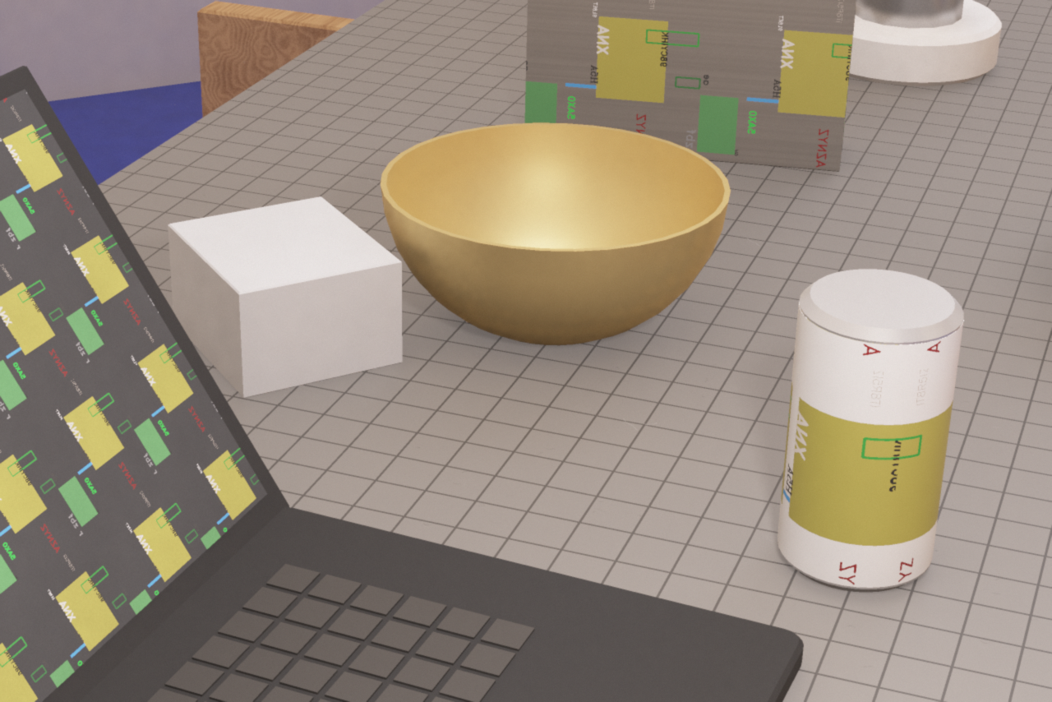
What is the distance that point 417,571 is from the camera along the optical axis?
82.0cm

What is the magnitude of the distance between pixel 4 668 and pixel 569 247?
0.490 m

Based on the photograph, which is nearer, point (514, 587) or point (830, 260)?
point (514, 587)

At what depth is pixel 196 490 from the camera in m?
0.823

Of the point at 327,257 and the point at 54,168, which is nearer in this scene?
the point at 54,168

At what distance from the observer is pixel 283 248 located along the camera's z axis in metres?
1.003

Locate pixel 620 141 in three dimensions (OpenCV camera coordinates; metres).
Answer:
(0.053, -0.117, 1.116)

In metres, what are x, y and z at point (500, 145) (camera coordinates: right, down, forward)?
(-0.014, -0.115, 1.120)

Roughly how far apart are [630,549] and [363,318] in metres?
0.210

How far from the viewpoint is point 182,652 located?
76.5 centimetres

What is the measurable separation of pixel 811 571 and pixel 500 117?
593 mm

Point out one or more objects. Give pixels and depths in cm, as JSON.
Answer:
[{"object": "bowl", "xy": [554, 210], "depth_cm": 112.8}, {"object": "box", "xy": [286, 295], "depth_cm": 96.7}]

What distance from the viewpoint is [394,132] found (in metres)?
1.324

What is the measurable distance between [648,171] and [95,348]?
0.403 meters

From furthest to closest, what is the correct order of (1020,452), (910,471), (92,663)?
1. (1020,452)
2. (910,471)
3. (92,663)

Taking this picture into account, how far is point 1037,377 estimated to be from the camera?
3.345 ft

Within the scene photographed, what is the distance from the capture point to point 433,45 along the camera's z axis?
4.905ft

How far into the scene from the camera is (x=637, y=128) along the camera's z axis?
128.8 cm
